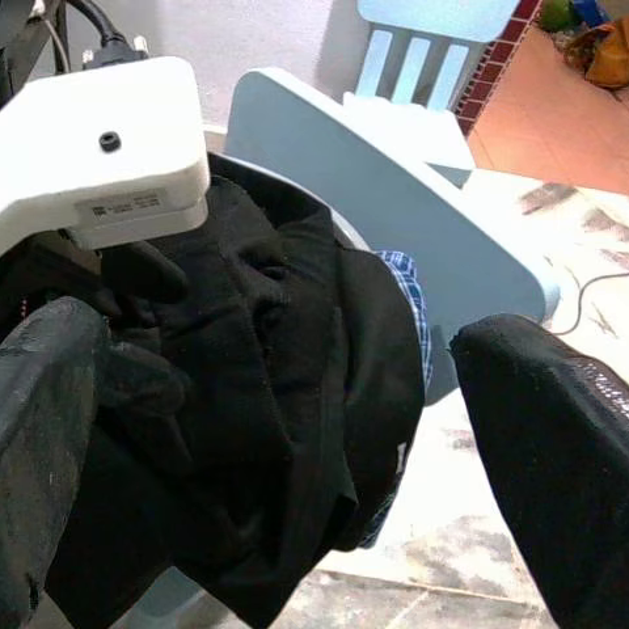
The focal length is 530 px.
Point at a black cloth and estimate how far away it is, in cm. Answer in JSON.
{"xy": [260, 412], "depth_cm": 25.5}
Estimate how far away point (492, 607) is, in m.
0.817
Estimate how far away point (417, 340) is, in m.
0.347
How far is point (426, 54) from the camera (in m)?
1.180
